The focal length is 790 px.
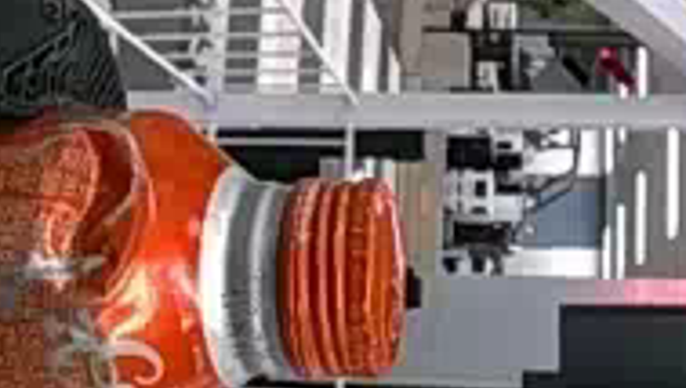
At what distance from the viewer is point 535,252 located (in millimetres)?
8936

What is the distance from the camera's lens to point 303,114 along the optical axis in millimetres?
415

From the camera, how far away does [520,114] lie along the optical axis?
0.389 m

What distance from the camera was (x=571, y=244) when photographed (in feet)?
28.941

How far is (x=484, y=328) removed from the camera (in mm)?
1735

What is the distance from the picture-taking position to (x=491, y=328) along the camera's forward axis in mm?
1733

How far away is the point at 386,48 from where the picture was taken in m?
5.878

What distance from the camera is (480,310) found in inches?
68.54

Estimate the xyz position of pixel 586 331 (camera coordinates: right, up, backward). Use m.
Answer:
(0.411, -0.232, -1.282)

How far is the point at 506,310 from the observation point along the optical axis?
1.733 m
